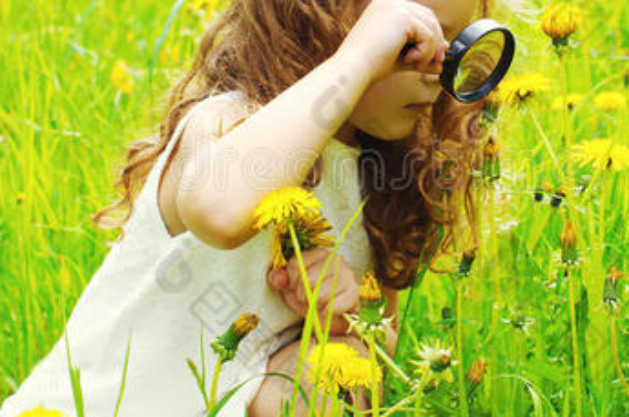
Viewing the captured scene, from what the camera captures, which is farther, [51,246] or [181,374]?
[51,246]

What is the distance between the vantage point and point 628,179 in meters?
1.44

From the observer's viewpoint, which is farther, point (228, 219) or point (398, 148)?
point (398, 148)

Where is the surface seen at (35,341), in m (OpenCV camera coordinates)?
(-0.39, 0.18, 1.62)

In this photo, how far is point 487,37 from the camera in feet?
3.60

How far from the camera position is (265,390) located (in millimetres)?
1333

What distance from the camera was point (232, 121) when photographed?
1200 millimetres

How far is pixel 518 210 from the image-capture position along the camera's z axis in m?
1.59

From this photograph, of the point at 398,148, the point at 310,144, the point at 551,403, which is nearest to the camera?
the point at 310,144

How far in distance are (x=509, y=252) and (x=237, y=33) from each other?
424 mm

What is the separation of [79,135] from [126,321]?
2.10 feet

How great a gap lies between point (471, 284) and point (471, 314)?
0.07 metres

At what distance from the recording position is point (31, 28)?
8.09 ft

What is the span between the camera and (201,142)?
3.76 ft

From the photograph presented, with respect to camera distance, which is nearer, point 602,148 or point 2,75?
point 602,148

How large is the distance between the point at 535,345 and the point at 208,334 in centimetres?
38

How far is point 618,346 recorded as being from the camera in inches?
50.4

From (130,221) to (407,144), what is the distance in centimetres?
36

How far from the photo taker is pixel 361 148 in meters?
1.43

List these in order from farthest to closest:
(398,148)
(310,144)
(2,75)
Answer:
(2,75) > (398,148) > (310,144)

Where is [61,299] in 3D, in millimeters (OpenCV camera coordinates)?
(-346, 124, 1586)

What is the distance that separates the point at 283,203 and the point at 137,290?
45 centimetres

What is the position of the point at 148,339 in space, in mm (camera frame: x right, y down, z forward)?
(-193, 153, 1348)
